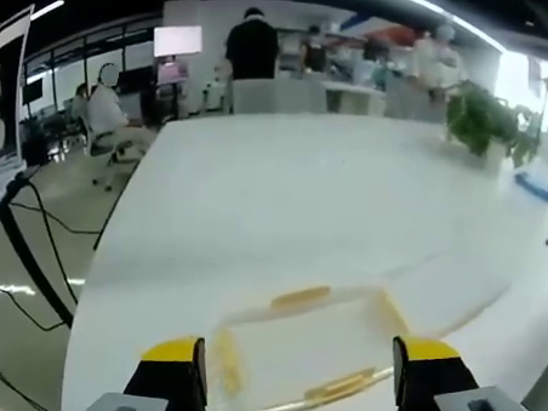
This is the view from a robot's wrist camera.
**Nearer to camera: the white table at (304, 194), or the point at (124, 53)?
a. the white table at (304, 194)
b. the point at (124, 53)**
a. the white table at (304, 194)

**Depth reading at the point at (429, 120)?
a. 68.3 cm
b. 139.0 cm
c. 97.4 cm**
b. 139.0 cm

**Work out how far the point at (141, 50) is from the camera's viewpoint.
a. 629.2 cm
b. 348.7 cm**
b. 348.7 cm

**How far from the camera would you say the point at (244, 317) is?
a. 13.1 cm
b. 3.7 cm
c. 7.0 cm
d. 24.7 cm**
d. 24.7 cm

**What is the distance between the white table at (304, 194) and the point at (124, 53), measured point to point?
a. 484.4 cm
b. 1213.2 cm
c. 766.6 cm**
a. 484.4 cm

**How far from the camera would you say the point at (235, 169) is?
a. 56.5 cm
b. 31.9 cm**
a. 56.5 cm

**Tell me if the point at (357, 226) is beyond 30 cm from the camera.
a. No
b. Yes**
b. Yes

**Depth reading at the point at (210, 109)?
a. 267.1 cm
b. 134.8 cm**
a. 267.1 cm

